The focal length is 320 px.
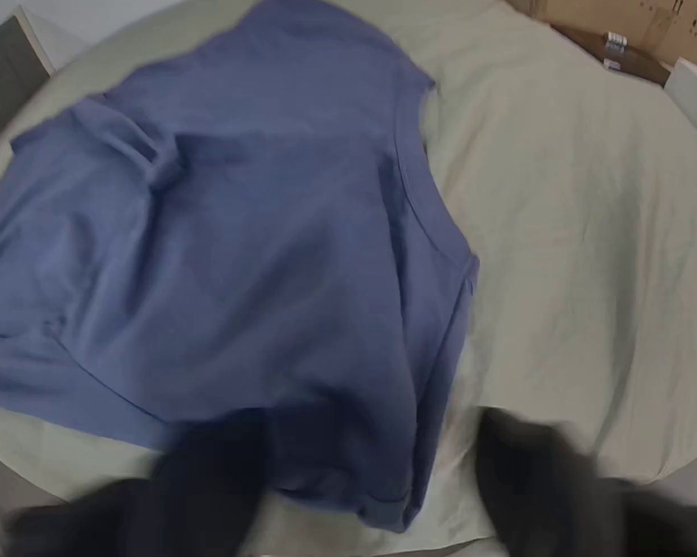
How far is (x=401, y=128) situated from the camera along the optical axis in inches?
8.14

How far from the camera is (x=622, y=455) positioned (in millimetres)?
103

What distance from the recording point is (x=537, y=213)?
0.170 meters

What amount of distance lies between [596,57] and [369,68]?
33.1 centimetres

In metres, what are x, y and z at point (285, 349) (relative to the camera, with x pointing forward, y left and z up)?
(0.181, 0.037, -0.041)

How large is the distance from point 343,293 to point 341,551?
5.57 inches

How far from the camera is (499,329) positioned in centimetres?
14.1

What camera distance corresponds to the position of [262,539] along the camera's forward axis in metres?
0.109

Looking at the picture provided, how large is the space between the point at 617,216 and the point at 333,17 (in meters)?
0.360

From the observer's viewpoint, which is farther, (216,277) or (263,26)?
(263,26)

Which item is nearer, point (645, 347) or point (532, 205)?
point (645, 347)

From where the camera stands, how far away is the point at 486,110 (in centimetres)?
21.9

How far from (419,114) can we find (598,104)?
7.92 inches

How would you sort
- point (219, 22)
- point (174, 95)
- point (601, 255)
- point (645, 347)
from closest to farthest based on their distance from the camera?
1. point (645, 347)
2. point (601, 255)
3. point (174, 95)
4. point (219, 22)

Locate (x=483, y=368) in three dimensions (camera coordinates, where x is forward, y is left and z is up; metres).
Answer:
(0.134, -0.061, -0.041)

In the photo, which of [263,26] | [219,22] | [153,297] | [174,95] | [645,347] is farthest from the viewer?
[219,22]

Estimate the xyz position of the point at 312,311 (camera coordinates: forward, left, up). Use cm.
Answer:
(19.3, 2.2, -2.0)

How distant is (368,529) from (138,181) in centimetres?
26.5

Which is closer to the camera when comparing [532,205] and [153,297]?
[532,205]

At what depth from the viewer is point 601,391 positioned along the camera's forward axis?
0.120 metres

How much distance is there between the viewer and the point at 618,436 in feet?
0.353

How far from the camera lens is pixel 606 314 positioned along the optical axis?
0.447ft

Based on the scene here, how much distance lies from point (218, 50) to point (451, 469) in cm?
44.3
